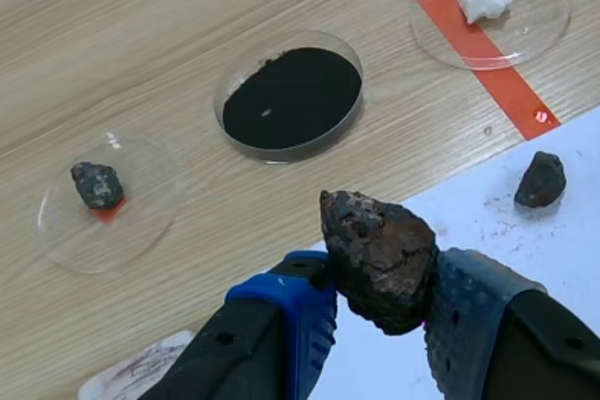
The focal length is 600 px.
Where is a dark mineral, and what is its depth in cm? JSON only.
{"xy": [96, 182], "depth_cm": 33.4}
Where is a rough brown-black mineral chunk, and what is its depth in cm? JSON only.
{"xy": [380, 248], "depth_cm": 14.0}
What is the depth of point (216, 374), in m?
0.09
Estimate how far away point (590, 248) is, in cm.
27.8
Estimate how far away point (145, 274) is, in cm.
32.4
